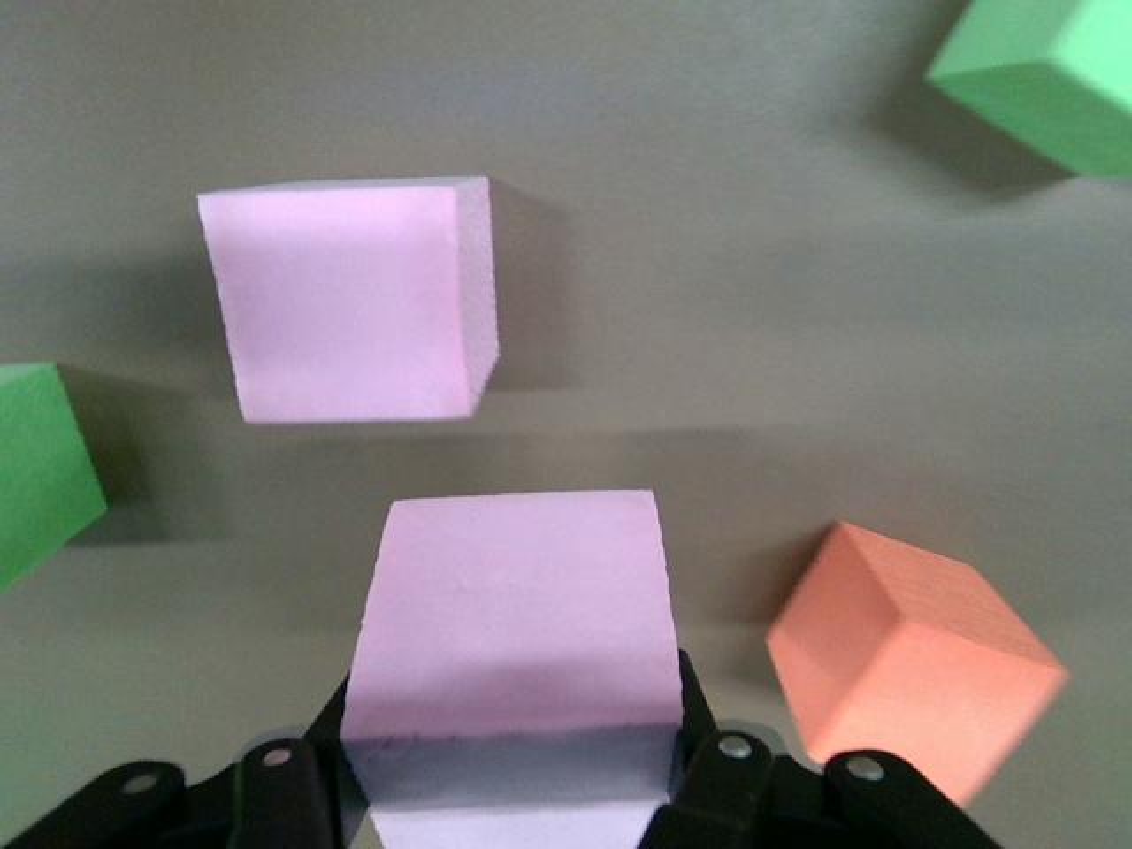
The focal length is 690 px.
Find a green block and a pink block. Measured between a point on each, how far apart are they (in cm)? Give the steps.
Green block: at (48, 485), depth ≈ 23.2 cm
Pink block: at (356, 287), depth ≈ 16.5 cm
Offset in the image plane ≈ 13.8 cm
Depth offset = 23.2 − 16.5 = 6.7 cm
Distance = √(offset in the image plane² + depth offset²) = √(13.8² + 6.7²) = 15.3 cm
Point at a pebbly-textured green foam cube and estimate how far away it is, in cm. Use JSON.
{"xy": [1044, 66], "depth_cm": 15.6}
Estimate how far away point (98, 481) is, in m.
0.256
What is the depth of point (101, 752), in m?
0.309
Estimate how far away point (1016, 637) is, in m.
0.223
